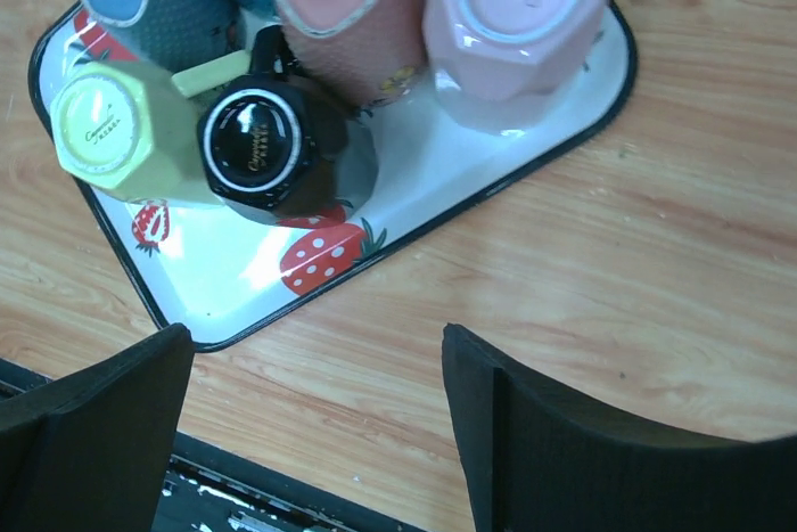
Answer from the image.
Treating the picture as a map oriented with north at the top, which is further south: the black mug located at column 287, row 148 or the blue mug located at column 180, row 33?
A) the blue mug B) the black mug
B
If you average the pixel positions of the yellow mug located at column 126, row 108 and the black mug located at column 287, row 148, is the result to the left or right of the black mug located at column 287, row 148?
A) left B) right
A
The arm nudges the black mug located at column 287, row 148 directly toward the yellow mug located at column 126, row 108. In which image direction does the black mug located at column 287, row 148 move, left or right?
A) right B) left
B
If a waterline drawn on the image rose steadily from its bottom edge, which of the black mug located at column 287, row 148 or the blue mug located at column 180, row 33 would it reach first?
A) the black mug B) the blue mug
A
